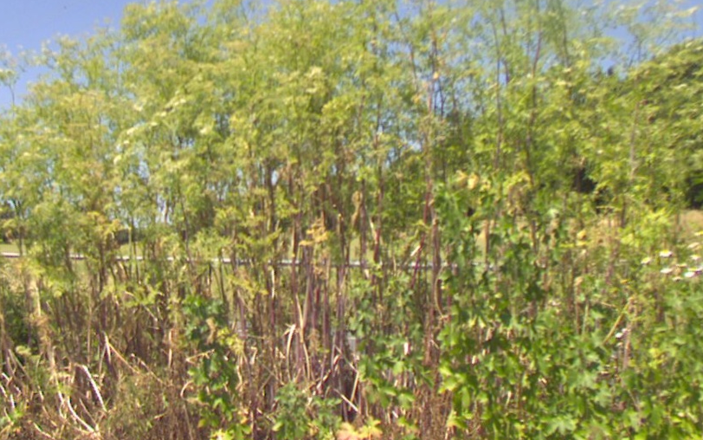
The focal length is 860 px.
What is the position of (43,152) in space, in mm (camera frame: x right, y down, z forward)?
(-1095, -241, 2954)

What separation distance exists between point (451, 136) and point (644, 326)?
0.92 m

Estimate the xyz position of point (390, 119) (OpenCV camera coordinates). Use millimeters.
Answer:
(121, -340, 3090)

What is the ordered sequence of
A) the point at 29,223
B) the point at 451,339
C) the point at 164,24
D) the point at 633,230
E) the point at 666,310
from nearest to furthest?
the point at 666,310 → the point at 633,230 → the point at 451,339 → the point at 29,223 → the point at 164,24

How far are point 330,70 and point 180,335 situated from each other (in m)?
1.39

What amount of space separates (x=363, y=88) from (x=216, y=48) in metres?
1.32

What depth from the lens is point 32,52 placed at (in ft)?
11.6

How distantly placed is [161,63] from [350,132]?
1116 millimetres

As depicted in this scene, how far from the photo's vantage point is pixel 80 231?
3.01 metres

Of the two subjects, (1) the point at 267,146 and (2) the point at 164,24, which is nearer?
(1) the point at 267,146

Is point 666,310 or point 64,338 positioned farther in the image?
point 64,338

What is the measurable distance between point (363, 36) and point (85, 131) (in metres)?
1.19

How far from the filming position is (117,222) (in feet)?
9.89

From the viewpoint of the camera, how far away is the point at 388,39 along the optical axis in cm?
306

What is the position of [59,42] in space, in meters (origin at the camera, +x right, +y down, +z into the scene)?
(-1.27, -0.75, 3.62)

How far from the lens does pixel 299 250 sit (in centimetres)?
311

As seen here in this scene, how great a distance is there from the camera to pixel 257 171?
8.90 feet

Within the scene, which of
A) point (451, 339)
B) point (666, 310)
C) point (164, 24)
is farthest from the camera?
point (164, 24)

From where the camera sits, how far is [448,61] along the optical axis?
3220mm

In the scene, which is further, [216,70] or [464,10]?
[216,70]

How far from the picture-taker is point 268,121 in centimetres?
292

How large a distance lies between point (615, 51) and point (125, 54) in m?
2.20

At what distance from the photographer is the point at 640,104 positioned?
8.16 feet
